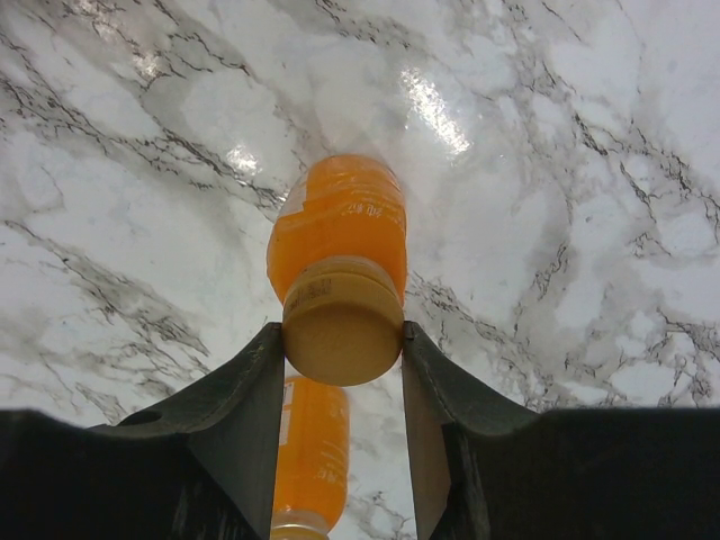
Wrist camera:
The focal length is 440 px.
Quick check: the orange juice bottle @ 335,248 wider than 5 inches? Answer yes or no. no
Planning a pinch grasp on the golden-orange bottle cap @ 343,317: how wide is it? 1.5 inches
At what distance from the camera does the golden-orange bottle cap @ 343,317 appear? 5.3 inches
